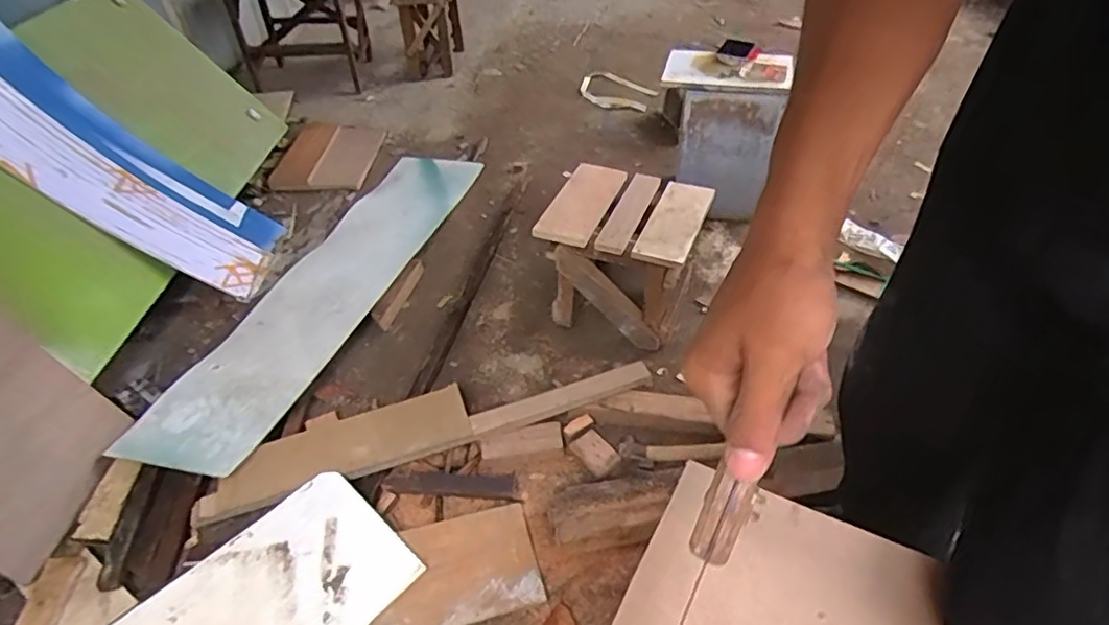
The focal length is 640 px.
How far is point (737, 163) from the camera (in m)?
1.644
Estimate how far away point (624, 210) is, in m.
1.320
